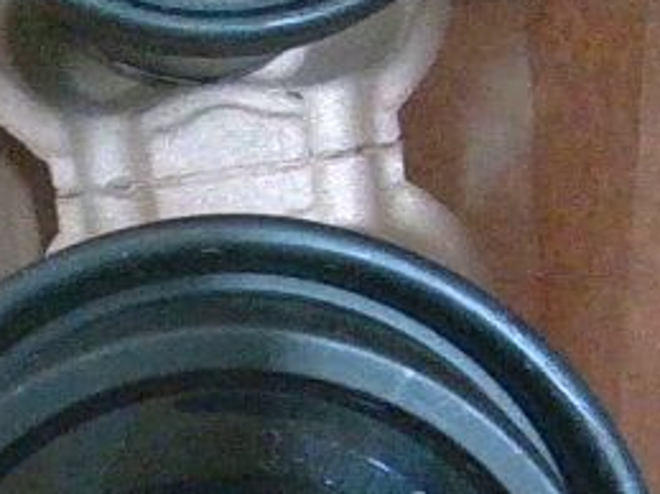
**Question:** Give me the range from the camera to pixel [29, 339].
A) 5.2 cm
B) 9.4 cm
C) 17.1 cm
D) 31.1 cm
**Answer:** B

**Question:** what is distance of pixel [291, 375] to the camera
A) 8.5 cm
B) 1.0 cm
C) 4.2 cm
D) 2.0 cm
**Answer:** A

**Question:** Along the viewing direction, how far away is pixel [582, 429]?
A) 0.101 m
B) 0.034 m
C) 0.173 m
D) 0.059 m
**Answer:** A

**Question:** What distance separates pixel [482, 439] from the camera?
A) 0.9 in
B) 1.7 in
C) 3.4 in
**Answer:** C

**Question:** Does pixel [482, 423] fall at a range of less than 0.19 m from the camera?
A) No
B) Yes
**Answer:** B

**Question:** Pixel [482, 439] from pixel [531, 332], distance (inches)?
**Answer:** 0.7 in

